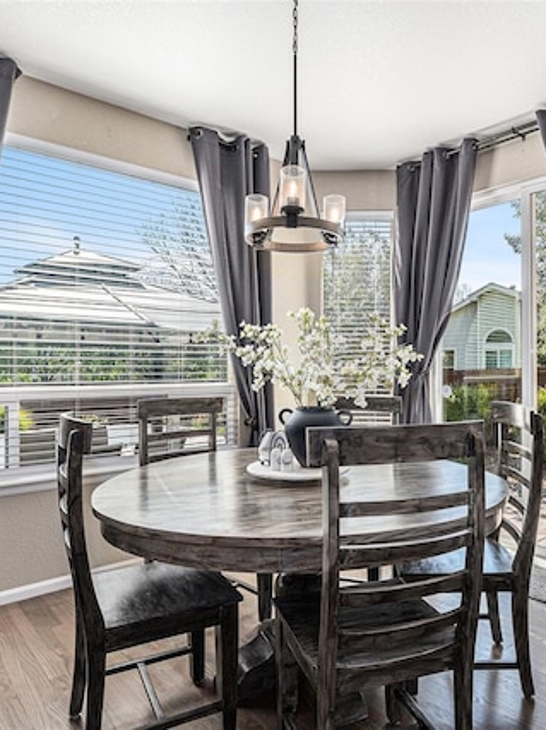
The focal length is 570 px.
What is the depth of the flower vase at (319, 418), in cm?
220.9
